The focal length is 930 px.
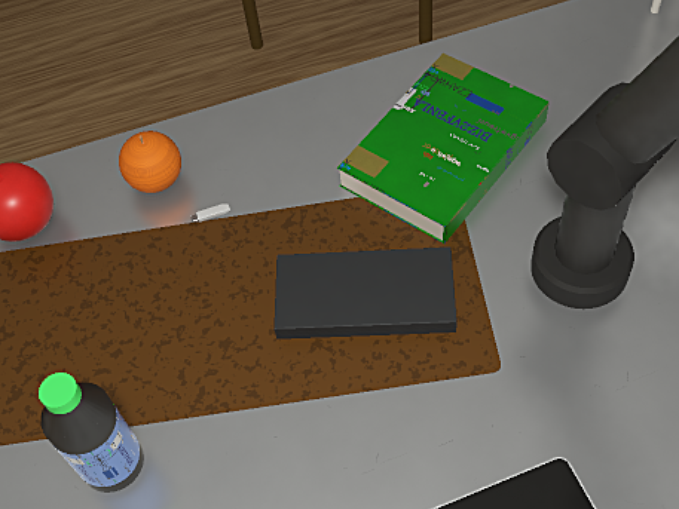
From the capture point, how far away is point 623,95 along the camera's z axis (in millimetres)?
701

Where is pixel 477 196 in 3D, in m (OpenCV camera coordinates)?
(0.141, -0.059, 0.960)

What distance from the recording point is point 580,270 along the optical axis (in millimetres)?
873

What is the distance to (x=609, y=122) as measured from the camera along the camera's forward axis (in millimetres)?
716

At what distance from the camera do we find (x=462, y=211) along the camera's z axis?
0.944 meters

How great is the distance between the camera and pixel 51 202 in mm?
970

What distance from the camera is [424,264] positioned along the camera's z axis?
909mm

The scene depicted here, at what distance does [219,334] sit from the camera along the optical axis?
0.907 meters

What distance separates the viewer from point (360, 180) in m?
0.962

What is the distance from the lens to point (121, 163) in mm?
981
